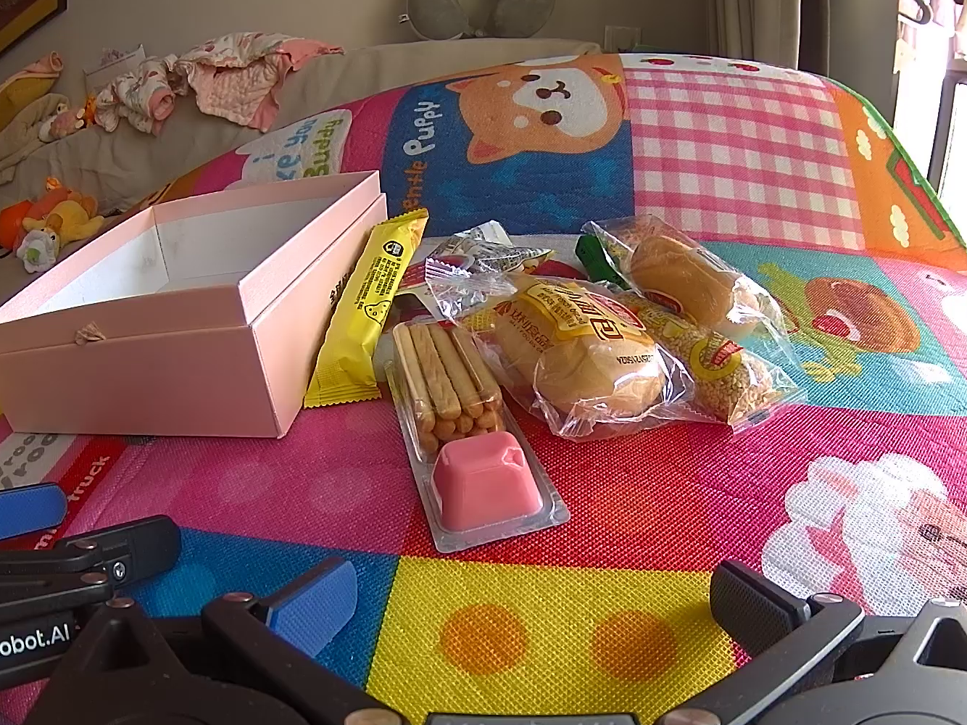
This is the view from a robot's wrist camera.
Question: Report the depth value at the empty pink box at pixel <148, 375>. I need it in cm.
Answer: 18.1

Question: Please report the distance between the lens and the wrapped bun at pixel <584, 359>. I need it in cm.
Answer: 18.5

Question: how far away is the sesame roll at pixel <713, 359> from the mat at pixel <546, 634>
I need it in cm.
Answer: 13.3

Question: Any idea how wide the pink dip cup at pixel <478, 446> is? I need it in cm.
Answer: 3.2

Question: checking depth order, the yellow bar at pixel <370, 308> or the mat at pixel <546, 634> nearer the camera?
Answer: mat

